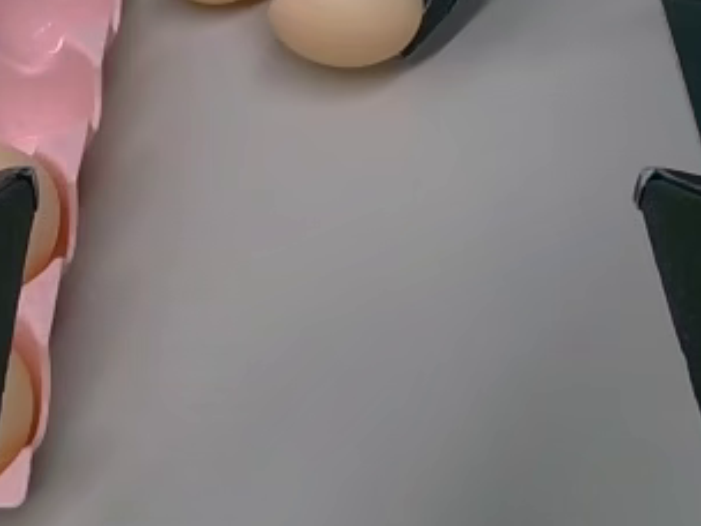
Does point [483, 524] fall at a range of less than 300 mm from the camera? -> Yes
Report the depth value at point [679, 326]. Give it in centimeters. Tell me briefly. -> The distance from the camera to point [679, 326] is 10.2 cm.
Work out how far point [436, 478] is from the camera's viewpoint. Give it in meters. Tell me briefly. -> The estimated depth of point [436, 478] from the camera is 0.210 m.
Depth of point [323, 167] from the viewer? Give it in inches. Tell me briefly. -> The depth of point [323, 167] is 10.5 in.
